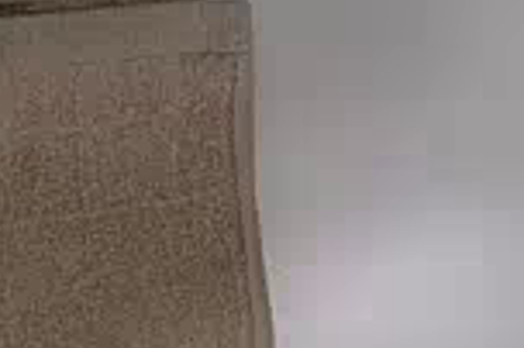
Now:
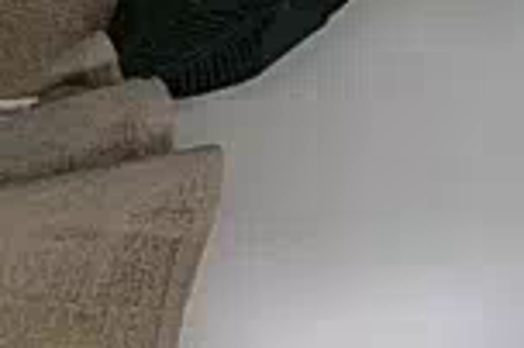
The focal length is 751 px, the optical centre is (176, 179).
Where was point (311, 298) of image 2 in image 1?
[384, 178]
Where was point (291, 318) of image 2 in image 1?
[367, 202]
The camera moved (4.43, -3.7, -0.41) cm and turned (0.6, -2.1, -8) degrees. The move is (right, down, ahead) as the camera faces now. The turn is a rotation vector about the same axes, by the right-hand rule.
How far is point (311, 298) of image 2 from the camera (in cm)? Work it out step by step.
Same point in image 1: (384, 178)
Lens distortion: small
Without the rotation = (384, 178) rotated by (-0.6, 2.1, 8) degrees = (411, 217)
Shift in x = 411 - 311 = 100 px
Pixels from centre = 411 - 176 = 235 px
Depth = (focal length * move right - pixels from centre * move ahead) / shift = (751 * 4.43 - 235 * (-0.41)) / 100 = (3326.93 - (-96.35)) / 100 = 3423.28 / 100 = 34.2 cm
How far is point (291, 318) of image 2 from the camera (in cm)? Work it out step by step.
Same point in image 1: (367, 202)
Lens distortion: small
Without the rotation = (367, 202) rotated by (-0.6, 2.1, 8) degrees = (391, 239)
Shift in x = 391 - 291 = 100 px
Pixels from centre = 391 - 176 = 215 px
Depth = (focal length * move right - pixels from centre * move ahead) / shift = (751 * 4.43 - 215 * (-0.41)) / 100 = (3326.93 - (-88.15)) / 100 = 3415.08 / 100 = 34.2 cm
